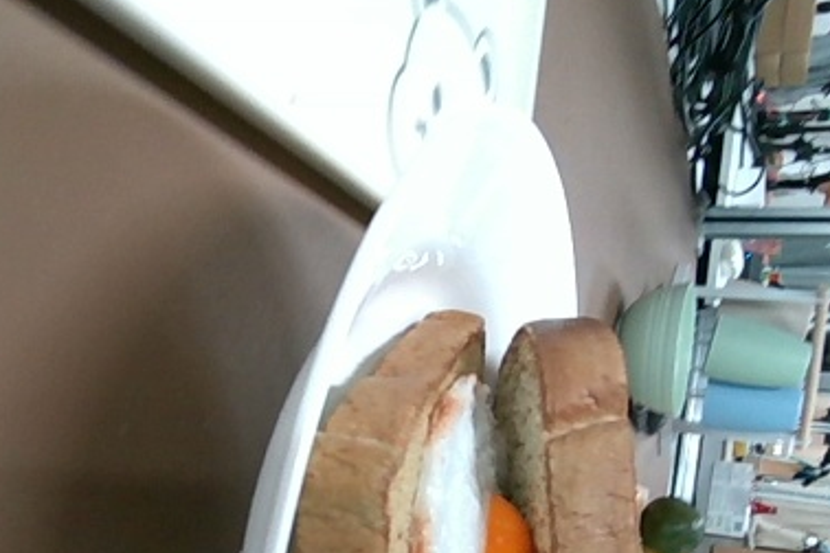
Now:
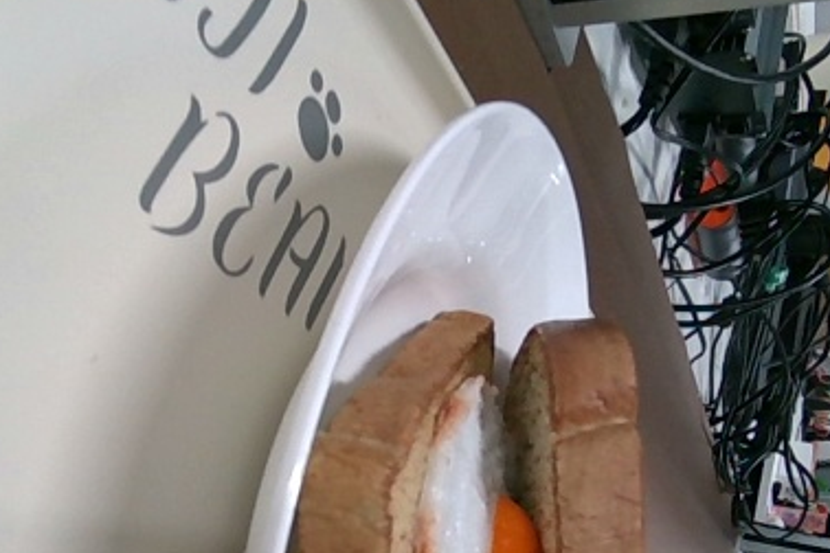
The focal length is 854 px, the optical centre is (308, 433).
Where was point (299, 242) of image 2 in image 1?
out of view
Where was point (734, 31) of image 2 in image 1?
out of view
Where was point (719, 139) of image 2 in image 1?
out of view
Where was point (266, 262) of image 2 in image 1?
out of view
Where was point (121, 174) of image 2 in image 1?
out of view
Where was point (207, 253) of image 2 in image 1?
out of view
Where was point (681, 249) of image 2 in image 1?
out of view
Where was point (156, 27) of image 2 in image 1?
out of view
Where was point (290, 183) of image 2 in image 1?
out of view
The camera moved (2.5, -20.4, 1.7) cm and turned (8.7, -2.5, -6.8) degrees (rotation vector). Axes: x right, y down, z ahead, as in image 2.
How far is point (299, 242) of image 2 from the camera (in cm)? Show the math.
In image 1: out of view, so can't triangulate
Estimated depth ≈ 20.1 cm
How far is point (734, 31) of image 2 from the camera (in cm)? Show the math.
In image 1: out of view, so can't triangulate
Estimated depth ≈ 42.2 cm
